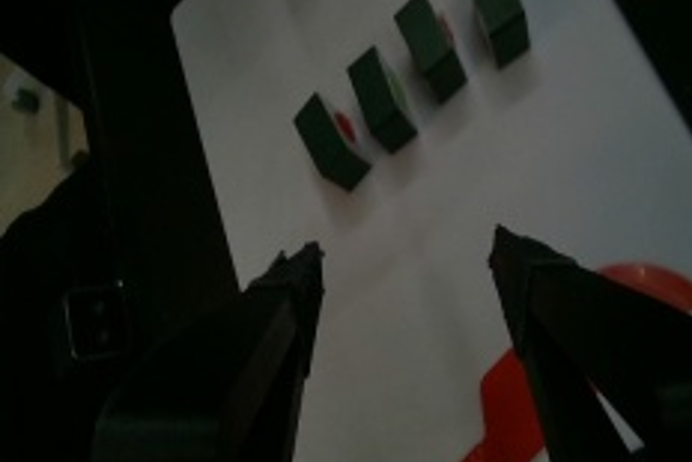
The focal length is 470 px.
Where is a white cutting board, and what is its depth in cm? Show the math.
Pixel: (580, 147)
Opposite edges: (239, 278), (640, 49)
Span in pixels = √((640 − 239)² + (278 − 49)²) = 462 px
Physical span ≈ 27.7 cm
Distance from the camera = focal length × physical span / span in pixels = 470 × 27.7 / 462 = 28.2 cm
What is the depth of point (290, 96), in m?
0.343
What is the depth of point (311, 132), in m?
0.284
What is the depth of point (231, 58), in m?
0.373
